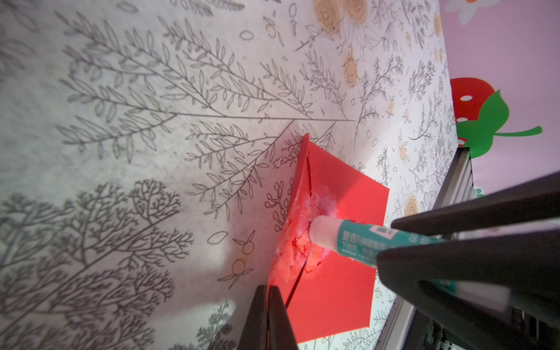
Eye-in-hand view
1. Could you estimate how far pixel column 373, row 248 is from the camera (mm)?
86 mm
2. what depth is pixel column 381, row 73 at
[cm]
17.1 cm
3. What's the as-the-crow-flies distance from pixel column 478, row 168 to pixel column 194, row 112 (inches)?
21.8 in
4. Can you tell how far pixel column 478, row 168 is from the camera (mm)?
398 mm
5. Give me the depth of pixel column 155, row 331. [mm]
68 mm
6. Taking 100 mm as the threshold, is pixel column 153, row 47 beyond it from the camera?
no
